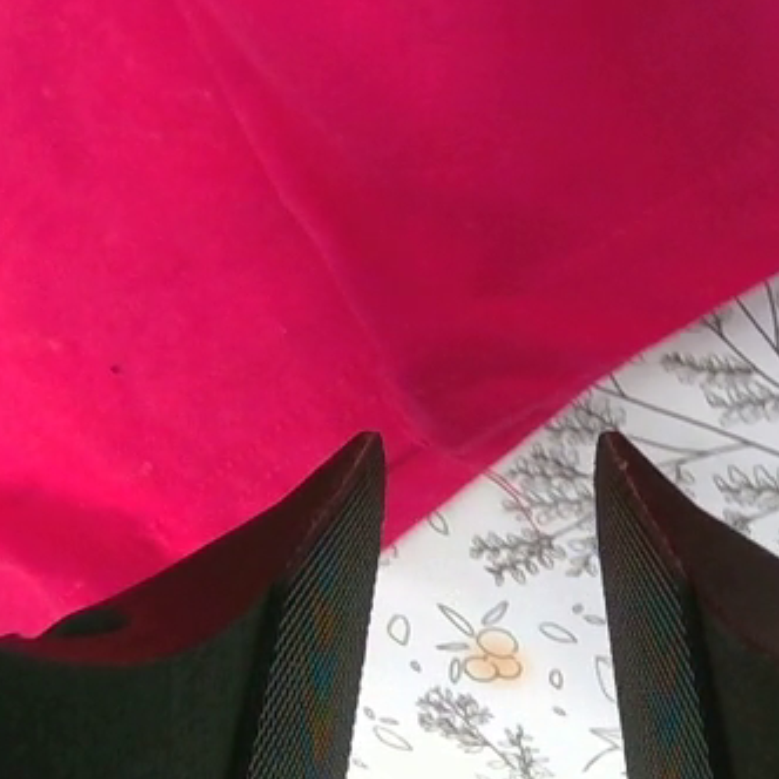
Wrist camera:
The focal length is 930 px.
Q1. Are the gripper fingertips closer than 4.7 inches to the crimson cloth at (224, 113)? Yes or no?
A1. yes

